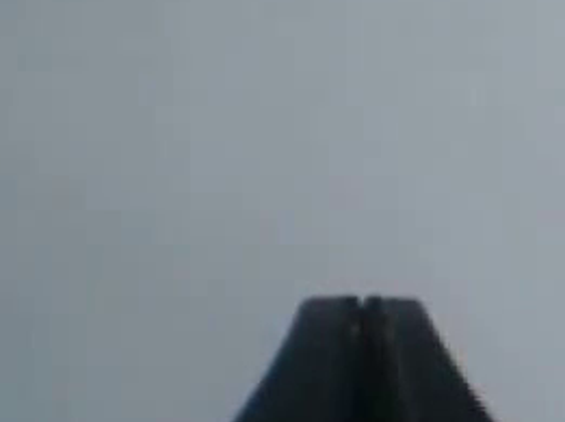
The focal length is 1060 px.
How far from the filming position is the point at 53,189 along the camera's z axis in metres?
0.472

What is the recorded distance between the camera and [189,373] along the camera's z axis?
0.460 metres

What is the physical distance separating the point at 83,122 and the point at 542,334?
216 mm

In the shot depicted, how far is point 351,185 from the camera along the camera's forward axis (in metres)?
0.457

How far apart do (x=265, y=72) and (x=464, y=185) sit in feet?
0.326

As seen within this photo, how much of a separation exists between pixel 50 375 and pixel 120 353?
3.0 centimetres

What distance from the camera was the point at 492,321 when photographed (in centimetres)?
44.9

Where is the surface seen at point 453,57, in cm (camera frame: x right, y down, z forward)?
(7.4, -6.6, 45.5)

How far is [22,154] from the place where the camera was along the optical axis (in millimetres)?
474

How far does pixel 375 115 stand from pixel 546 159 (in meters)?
0.076

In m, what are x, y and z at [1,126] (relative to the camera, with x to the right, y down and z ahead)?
(-0.122, -0.038, 0.476)

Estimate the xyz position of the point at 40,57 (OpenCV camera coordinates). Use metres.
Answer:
(-0.107, -0.068, 0.475)

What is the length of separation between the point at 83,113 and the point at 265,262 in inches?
4.07

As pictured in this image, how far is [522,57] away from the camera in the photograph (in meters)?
0.452

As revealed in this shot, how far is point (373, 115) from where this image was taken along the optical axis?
0.458 m

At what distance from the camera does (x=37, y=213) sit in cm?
47.2

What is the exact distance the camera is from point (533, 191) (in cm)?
44.9
